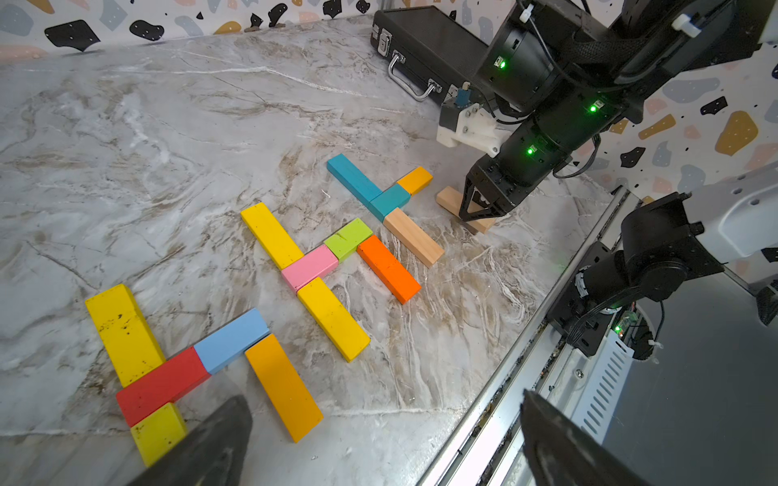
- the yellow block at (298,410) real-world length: 9 cm.
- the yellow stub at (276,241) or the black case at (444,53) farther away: The black case.
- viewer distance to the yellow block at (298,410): 24 cm.
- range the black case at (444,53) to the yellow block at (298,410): 61 cm.
